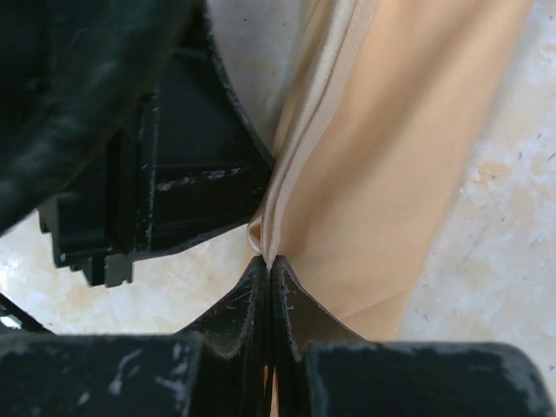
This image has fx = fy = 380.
[request] Can you see whether point column 330, row 197 or point column 188, row 238 is farther from the camera?
[reply] point column 330, row 197
[request] What is the distance between point column 188, row 238 and point column 479, row 222, measured point to point?
[reply] 5.4 in
[request] In this picture, how far from the camera is point column 479, row 222?
[reply] 7.0 in
[request] What distance separates point column 221, row 305 from the camera?
[reply] 3.7 in
[request] In this picture, how far from the camera is point column 405, row 131?
[reply] 6.5 in
[request] How far off is point column 367, row 332 from whoever took this picture?
[reply] 7.3 in
[request] Measure the straight-line distance from point column 115, row 236 to point column 221, row 305.
[reply] 1.3 in
[request] What is the distance between point column 367, row 332 and point column 330, row 197, measured point to point?
[reply] 2.8 in
